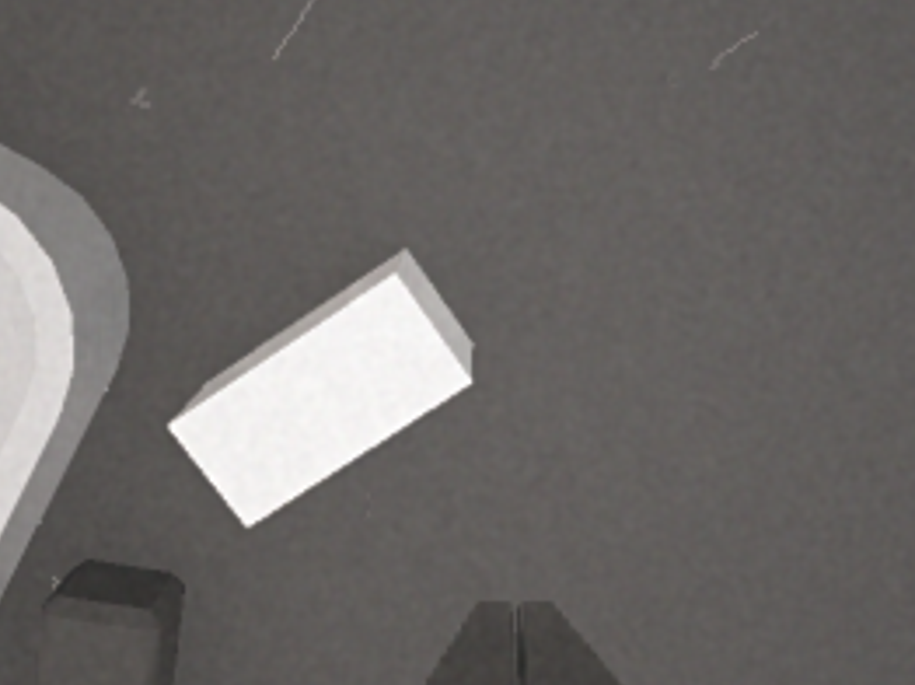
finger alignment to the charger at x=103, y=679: Left 8.1 cm and down 6.1 cm.
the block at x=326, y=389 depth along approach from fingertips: 7.9 cm.
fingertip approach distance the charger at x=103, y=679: 8.5 cm.
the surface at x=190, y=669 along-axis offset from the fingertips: 10.7 cm.
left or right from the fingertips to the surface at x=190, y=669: Left.
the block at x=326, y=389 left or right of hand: Left.
